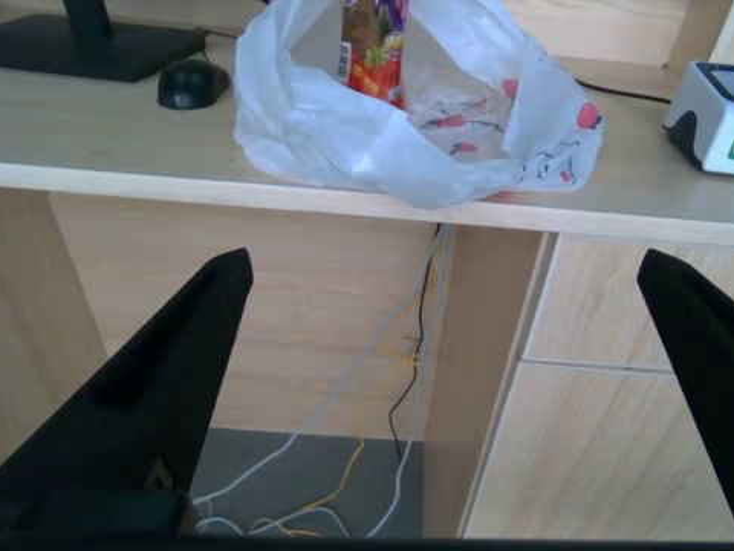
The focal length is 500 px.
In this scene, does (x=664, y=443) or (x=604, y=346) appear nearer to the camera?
(x=604, y=346)

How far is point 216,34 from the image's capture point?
0.699 meters

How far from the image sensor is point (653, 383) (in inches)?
17.19

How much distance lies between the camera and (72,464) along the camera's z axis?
0.228 feet

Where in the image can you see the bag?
(399, 106)

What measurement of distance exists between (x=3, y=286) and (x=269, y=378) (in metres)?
0.529

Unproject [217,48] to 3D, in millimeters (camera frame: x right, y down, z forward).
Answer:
(-184, -281, 653)

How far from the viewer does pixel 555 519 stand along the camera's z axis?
0.577 m

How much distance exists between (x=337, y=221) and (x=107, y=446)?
2.803 feet

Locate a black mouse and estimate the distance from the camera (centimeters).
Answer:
(193, 88), 48.1 centimeters

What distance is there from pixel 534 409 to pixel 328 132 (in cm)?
33.9

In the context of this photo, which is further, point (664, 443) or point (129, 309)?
point (129, 309)

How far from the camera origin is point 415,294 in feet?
3.203

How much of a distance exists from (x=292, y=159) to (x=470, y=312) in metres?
0.387

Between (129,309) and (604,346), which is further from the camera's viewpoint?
(129,309)

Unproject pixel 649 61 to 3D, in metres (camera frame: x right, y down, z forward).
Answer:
(0.416, -0.315, 0.718)

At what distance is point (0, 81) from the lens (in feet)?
1.700

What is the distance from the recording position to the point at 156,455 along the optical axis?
0.083m

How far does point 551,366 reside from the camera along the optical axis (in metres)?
0.436
